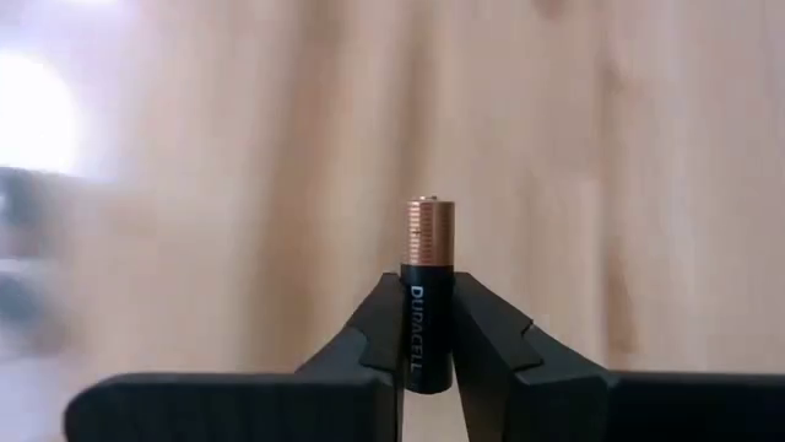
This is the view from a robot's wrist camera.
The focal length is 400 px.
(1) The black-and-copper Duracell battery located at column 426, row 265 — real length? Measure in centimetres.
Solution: 4.6 cm.
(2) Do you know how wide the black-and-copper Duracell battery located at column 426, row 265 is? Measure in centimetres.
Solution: roughly 1.1 cm
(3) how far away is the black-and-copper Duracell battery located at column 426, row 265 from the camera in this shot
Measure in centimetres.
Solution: Looks like 9.3 cm.
